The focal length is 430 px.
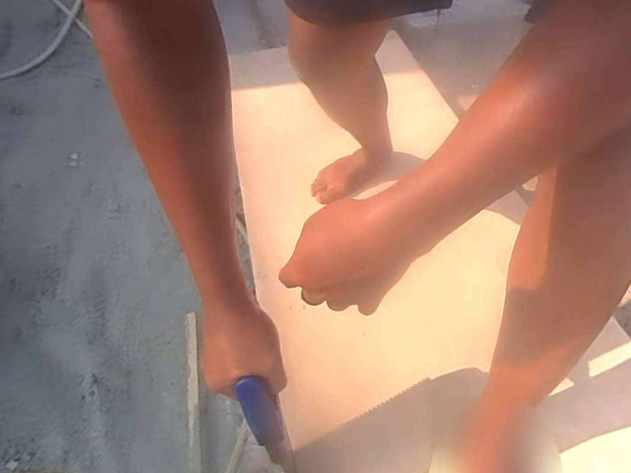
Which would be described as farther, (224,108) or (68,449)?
(68,449)

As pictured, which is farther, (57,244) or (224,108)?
(57,244)

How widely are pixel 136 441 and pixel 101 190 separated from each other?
72.1cm

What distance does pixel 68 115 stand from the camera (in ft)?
5.12

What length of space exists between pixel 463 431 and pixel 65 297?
2.938 ft

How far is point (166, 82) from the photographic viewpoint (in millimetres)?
314

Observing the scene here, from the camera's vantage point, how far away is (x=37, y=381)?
35.85 inches

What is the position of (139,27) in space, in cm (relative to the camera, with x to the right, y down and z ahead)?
(-11.1, -13.3, 28.9)

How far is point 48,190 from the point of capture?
126.8 cm

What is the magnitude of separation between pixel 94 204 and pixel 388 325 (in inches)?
35.87

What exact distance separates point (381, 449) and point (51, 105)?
5.126 ft

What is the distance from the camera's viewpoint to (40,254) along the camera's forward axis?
106.6cm

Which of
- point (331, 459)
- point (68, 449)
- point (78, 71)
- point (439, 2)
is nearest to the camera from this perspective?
point (439, 2)

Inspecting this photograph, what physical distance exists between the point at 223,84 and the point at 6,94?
1.51m

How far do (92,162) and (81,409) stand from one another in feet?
2.57

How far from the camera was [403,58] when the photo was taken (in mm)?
1268

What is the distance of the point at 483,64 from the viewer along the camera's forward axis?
1517 millimetres

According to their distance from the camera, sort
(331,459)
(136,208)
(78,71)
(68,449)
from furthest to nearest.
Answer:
1. (78,71)
2. (136,208)
3. (68,449)
4. (331,459)

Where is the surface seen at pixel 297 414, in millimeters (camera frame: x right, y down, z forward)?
(-26, 275, 658)

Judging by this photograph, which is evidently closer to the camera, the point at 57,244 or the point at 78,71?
the point at 57,244

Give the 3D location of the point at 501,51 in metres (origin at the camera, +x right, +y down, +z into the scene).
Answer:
(0.690, -0.677, 1.548)

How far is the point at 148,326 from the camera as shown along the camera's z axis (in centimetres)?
102.3

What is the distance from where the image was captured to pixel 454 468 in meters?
0.58
